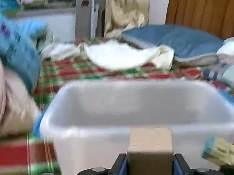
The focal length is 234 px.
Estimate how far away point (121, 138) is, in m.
0.270
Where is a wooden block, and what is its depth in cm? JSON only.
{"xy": [149, 154], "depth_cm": 13.3}
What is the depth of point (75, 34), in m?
2.012
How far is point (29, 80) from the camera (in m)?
0.534
